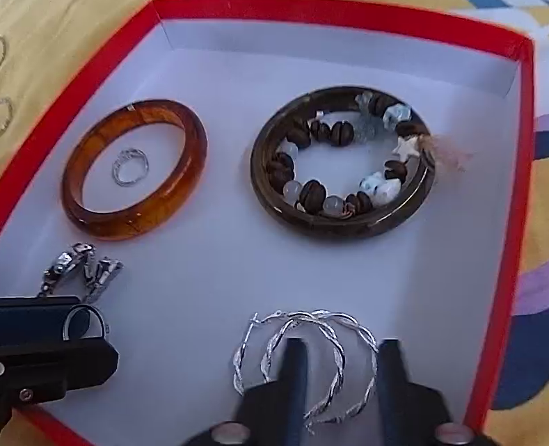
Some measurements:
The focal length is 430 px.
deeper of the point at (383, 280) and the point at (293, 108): the point at (293, 108)
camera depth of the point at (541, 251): 5.4 inches
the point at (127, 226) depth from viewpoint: 6.9 inches
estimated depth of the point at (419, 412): 3.3 inches
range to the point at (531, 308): 5.1 inches
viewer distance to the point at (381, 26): 7.1 inches
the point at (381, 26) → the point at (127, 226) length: 5.7 inches
